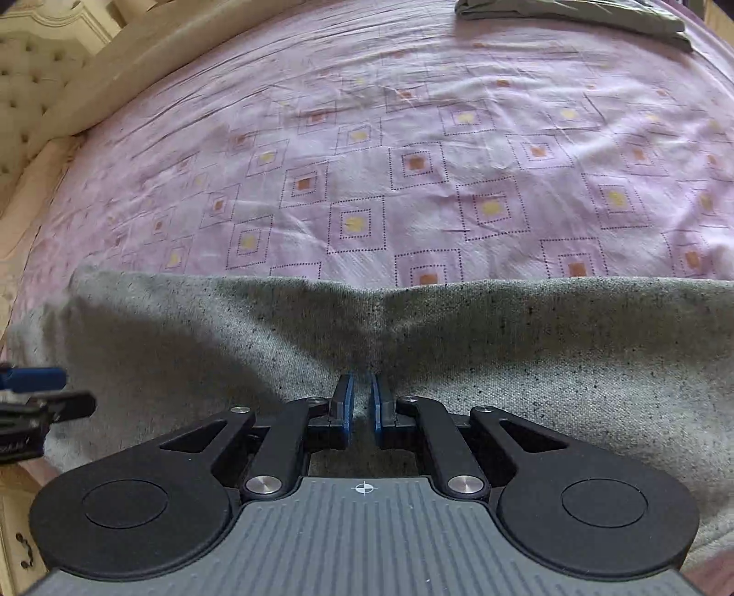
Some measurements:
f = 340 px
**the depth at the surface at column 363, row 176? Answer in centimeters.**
It's roughly 22.2 cm from the lens.

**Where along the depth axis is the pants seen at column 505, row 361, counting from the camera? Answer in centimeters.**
12.9 cm from the camera.

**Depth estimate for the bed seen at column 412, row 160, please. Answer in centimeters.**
About 21.3 cm.

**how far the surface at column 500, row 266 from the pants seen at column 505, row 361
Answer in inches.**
Estimated: 2.4 in.

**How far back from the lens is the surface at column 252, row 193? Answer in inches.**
The depth is 10.0 in.

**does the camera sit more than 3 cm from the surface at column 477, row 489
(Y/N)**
Y

